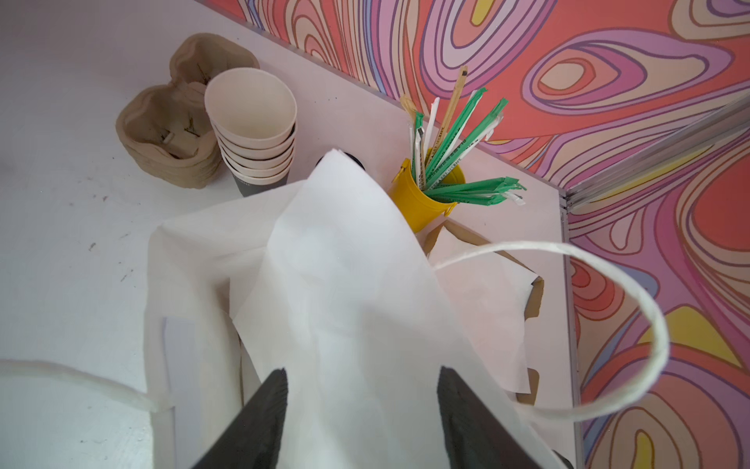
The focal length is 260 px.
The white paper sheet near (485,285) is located 40.8 cm from the end effector's fingertips.
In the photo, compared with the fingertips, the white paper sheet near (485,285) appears higher.
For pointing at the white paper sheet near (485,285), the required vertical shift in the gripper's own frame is down.
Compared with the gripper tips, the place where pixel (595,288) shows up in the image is higher.
